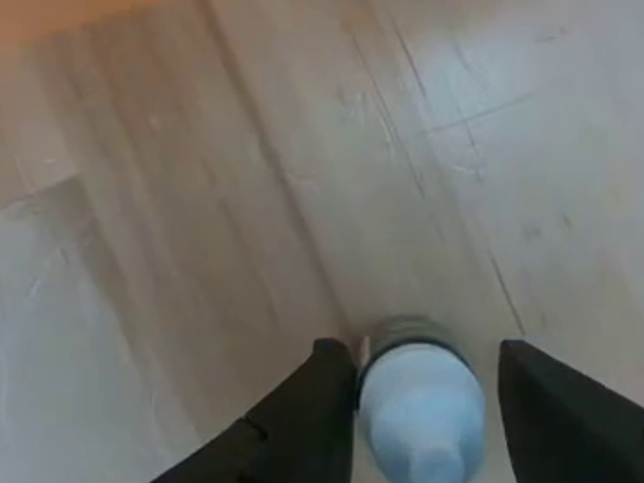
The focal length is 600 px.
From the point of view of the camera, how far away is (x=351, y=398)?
92mm

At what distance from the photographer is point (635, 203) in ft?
0.351

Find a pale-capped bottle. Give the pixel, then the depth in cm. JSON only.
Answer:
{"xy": [416, 413], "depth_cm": 8.3}

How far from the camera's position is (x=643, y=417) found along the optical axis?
0.071m

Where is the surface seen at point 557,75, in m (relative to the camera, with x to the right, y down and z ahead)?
(0.043, -0.030, 0.108)

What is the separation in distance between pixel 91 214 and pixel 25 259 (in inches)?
0.60

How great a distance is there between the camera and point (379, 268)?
111 mm

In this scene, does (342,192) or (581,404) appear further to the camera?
(342,192)

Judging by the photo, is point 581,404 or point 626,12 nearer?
point 581,404

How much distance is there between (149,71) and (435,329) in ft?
0.231

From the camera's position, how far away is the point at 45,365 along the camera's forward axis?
11.7 centimetres

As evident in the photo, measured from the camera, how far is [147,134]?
0.374 feet

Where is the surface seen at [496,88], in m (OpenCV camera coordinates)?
(0.032, -0.028, 0.109)

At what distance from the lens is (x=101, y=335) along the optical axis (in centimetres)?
11.6

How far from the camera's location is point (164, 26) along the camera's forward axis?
0.371 feet
